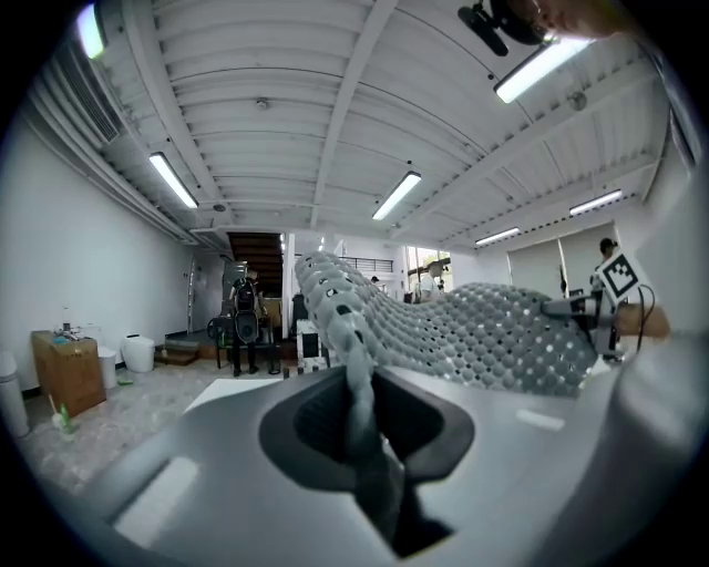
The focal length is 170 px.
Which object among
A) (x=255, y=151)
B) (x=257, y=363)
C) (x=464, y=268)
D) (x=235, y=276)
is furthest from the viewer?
(x=464, y=268)

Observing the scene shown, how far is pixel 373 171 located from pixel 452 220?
2.30 meters

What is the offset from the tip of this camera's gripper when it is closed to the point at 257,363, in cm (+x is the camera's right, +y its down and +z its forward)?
(-177.7, 135.9, 236.4)

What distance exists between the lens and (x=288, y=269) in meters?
3.47

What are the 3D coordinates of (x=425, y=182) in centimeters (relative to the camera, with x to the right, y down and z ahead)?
(100.1, -152.2, 221.2)

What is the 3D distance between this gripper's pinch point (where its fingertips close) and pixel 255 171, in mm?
2669

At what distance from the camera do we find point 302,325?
2638 millimetres

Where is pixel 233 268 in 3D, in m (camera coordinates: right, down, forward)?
(-2.557, -0.285, 2.912)

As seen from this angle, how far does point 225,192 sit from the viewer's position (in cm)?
203.2

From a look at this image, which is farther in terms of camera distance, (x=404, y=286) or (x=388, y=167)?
(x=404, y=286)

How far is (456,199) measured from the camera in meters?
2.57

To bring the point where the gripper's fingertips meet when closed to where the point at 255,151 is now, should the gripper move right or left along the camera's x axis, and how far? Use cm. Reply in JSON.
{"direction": "left", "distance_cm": 122.6}

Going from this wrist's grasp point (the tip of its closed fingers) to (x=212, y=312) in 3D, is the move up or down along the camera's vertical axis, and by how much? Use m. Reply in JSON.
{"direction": "down", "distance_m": 0.727}

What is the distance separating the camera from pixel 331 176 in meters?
2.10

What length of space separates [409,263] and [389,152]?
3.67 metres

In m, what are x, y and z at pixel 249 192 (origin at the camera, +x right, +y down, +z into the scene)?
(-1.733, -1.433, 2.176)

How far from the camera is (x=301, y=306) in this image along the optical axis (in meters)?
3.22

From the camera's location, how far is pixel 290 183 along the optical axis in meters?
2.15

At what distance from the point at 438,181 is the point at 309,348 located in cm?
334.3

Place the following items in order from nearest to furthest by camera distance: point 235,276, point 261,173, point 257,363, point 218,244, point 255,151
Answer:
1. point 255,151
2. point 261,173
3. point 257,363
4. point 235,276
5. point 218,244

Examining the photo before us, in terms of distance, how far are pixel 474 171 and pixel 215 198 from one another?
12.319ft

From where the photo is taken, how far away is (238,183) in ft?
6.30

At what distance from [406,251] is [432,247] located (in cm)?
93.5

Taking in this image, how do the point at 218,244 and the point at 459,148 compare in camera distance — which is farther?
the point at 218,244

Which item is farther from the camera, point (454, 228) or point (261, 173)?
point (454, 228)

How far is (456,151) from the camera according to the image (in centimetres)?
155.8

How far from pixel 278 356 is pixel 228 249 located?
314.2cm
